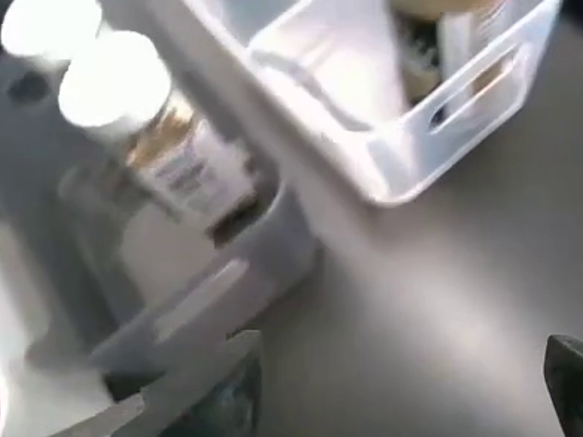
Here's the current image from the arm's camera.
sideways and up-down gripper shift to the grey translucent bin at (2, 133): Left 9 inches, up 1 inch.
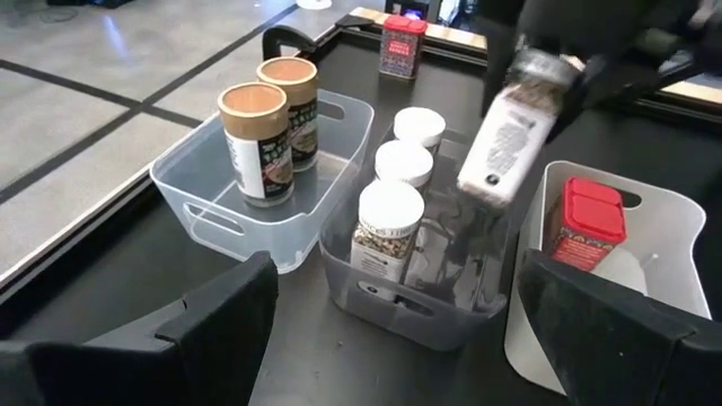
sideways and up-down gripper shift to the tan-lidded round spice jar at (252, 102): Left 4 inches, up 1 inch.
